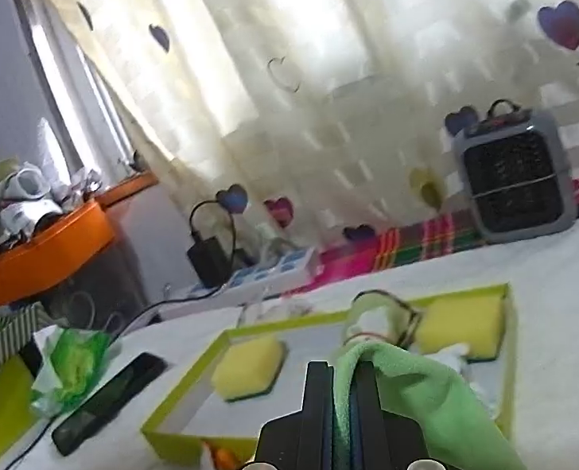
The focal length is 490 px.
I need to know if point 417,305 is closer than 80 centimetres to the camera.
Yes
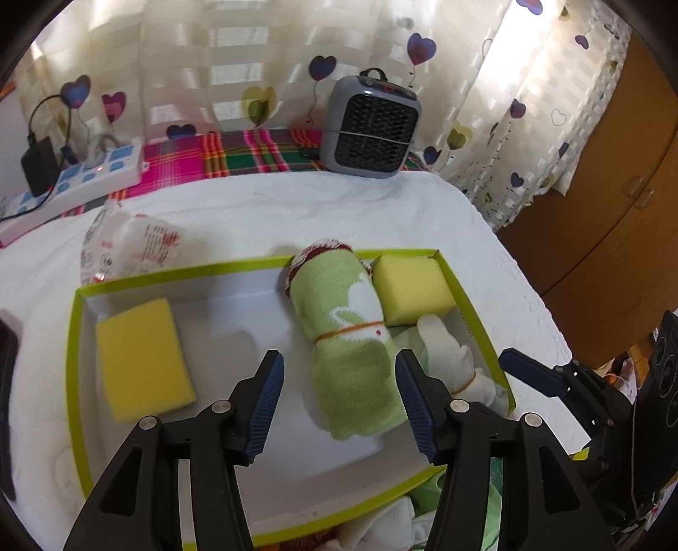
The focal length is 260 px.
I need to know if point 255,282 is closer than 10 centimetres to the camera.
No
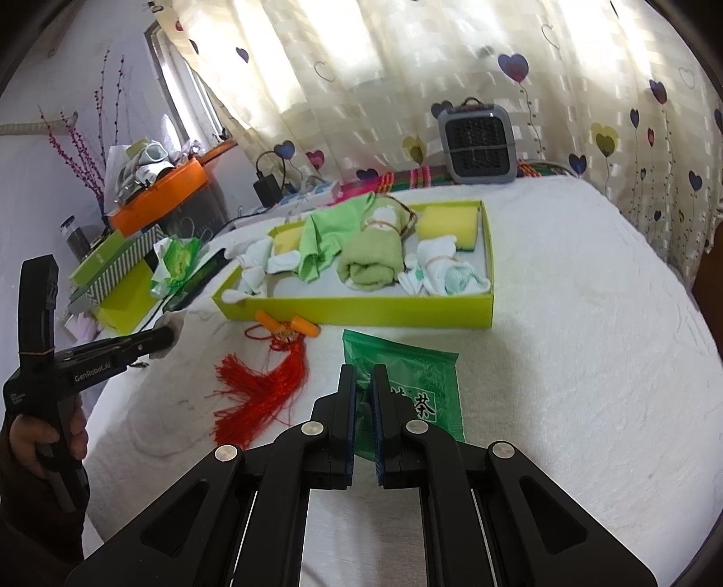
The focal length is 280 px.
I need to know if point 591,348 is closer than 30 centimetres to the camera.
Yes
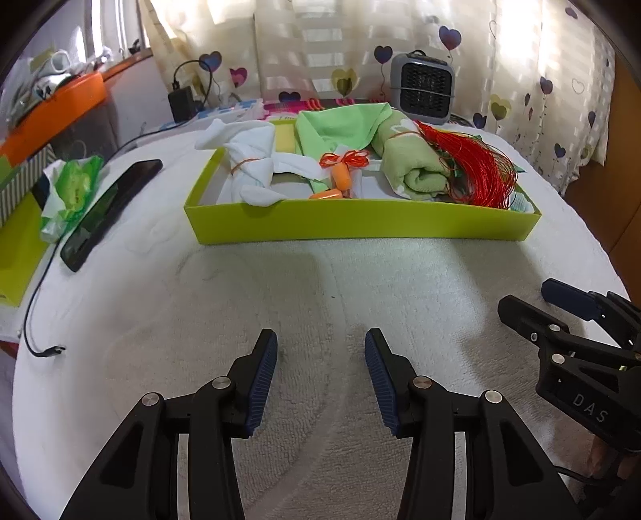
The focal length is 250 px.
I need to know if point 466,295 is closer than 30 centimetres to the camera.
Yes
